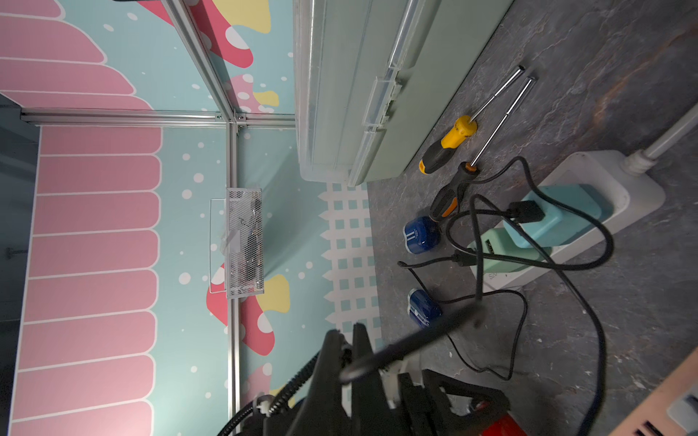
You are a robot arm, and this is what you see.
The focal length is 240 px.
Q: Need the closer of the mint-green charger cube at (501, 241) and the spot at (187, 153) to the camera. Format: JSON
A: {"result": "mint-green charger cube at (501, 241)"}
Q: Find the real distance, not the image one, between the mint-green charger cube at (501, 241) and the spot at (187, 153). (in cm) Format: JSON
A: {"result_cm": 85.5}
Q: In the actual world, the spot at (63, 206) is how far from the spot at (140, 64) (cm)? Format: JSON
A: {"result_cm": 45.0}
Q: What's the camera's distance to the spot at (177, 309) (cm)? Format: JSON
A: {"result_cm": 69.3}
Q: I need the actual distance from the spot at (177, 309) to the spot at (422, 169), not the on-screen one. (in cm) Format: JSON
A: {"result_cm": 74.5}
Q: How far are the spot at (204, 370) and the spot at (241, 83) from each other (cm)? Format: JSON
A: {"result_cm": 74.8}
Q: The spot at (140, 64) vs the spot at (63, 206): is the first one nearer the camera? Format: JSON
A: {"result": true}
